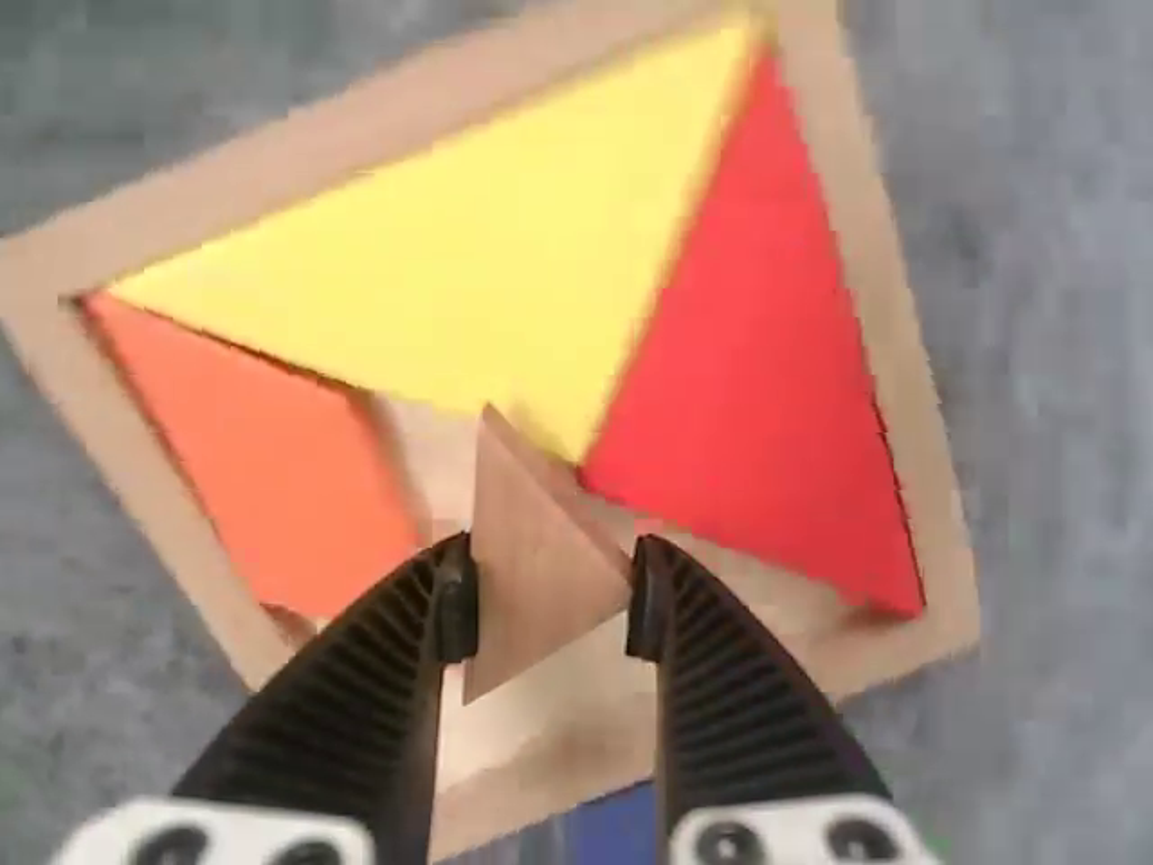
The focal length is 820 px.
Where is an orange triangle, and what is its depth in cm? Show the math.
Pixel: (253, 451)
Endpoints: (182, 473), (330, 386)
Span in pixels = √((330 - 182)² + (473 - 386)²) = 172 px
Physical span ≈ 2.5 cm
Depth = focal length × physical span / span in pixels = 820 × 2.5 / 172 = 11.9 cm
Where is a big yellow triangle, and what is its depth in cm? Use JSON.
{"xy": [469, 289], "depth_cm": 11.6}
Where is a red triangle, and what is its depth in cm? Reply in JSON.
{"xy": [757, 417], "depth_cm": 13.0}
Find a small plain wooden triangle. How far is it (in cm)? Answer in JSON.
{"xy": [534, 539], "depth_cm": 11.3}
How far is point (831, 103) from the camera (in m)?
0.118
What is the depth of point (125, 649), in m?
0.136
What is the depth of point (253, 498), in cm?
12.0
